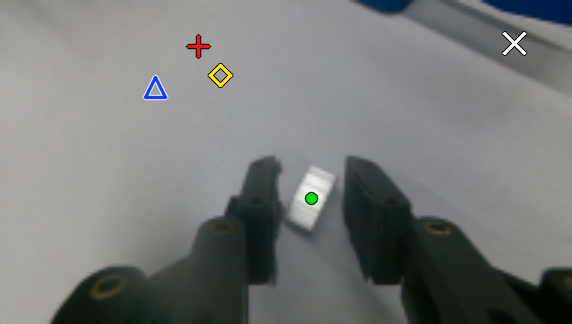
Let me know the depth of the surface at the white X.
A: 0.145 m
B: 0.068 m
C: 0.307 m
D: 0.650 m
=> A
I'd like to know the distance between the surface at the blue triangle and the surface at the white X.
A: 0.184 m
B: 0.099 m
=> A
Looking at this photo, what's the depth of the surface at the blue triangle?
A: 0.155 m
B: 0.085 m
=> A
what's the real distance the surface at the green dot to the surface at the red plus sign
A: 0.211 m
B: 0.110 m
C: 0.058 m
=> B
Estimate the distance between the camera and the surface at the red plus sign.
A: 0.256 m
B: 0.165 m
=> B
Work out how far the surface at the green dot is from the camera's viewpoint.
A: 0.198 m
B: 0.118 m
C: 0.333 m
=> B
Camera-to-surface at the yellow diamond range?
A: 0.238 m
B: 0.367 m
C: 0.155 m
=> C
